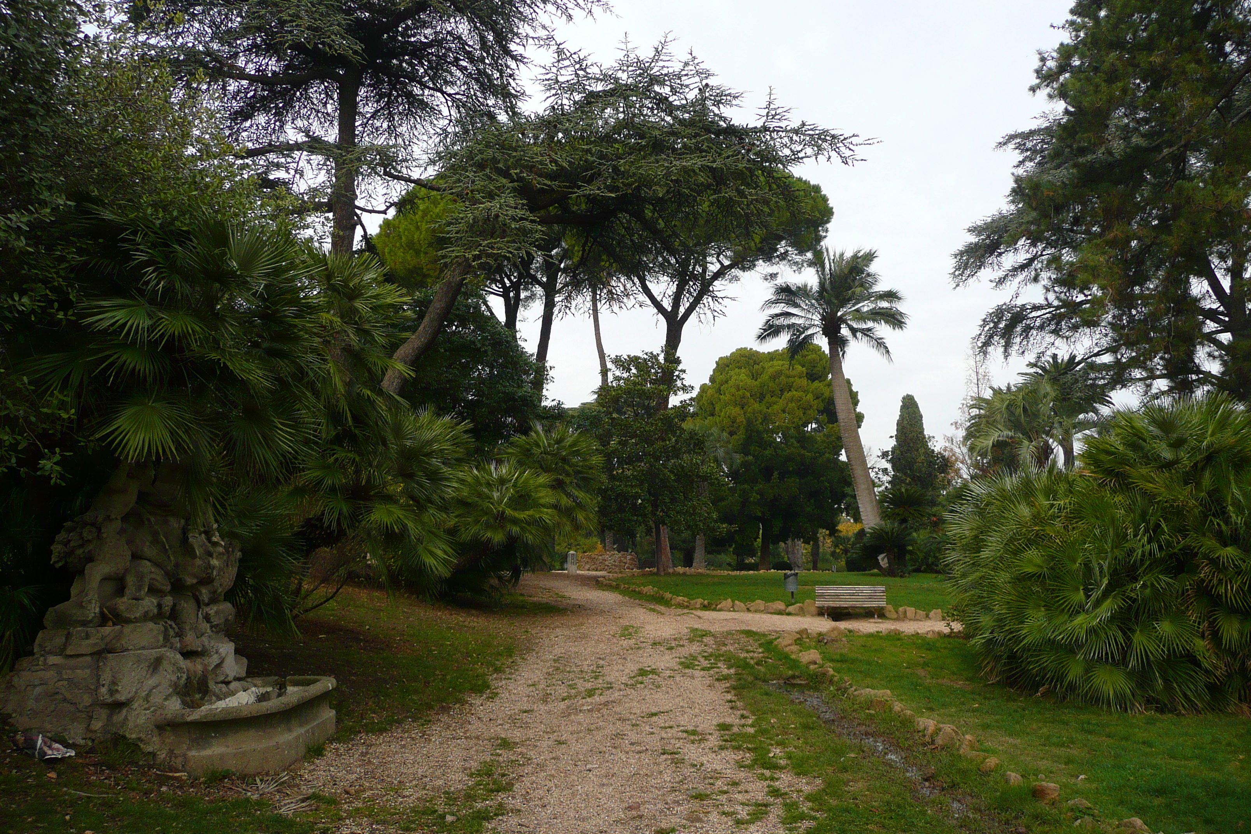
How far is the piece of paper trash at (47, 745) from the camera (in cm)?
458.6
